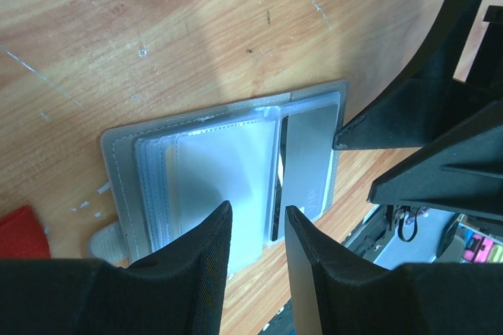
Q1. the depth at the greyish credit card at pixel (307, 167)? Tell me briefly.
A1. Estimated at 203mm.

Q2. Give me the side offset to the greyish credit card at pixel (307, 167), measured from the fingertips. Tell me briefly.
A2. 32mm to the right, more or less.

